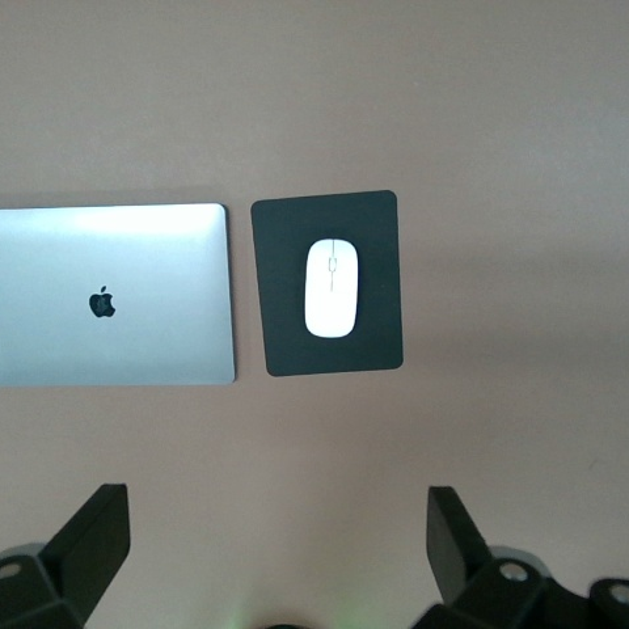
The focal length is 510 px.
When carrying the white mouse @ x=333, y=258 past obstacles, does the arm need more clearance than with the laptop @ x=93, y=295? no
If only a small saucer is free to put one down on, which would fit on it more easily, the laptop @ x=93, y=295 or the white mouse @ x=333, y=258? the white mouse
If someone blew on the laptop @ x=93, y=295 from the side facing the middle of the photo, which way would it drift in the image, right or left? left
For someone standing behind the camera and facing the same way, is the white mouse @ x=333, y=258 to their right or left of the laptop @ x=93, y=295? right
